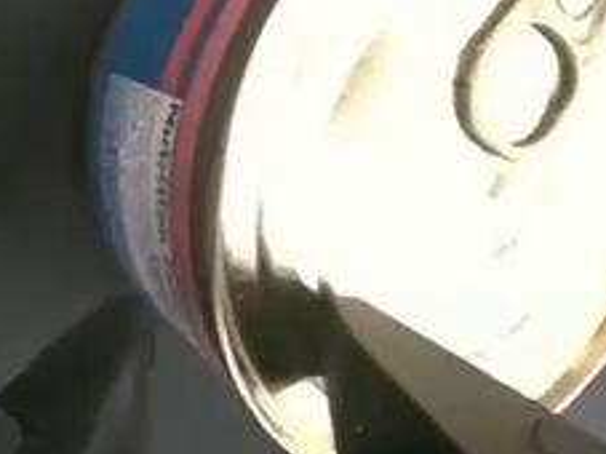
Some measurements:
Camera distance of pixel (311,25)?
3.6 inches

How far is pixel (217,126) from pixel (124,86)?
0.9 inches

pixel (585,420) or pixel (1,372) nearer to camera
Pixel (1,372)

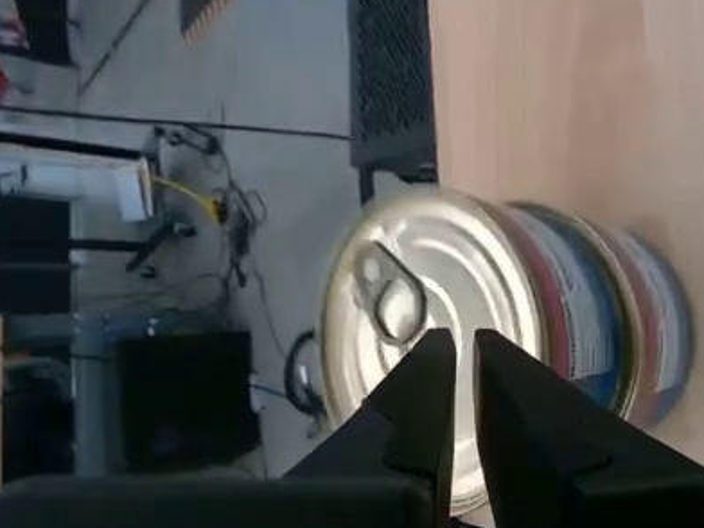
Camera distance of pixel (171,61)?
119.3 inches

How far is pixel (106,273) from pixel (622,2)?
135.4 inches

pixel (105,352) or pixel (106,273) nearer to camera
Pixel (105,352)

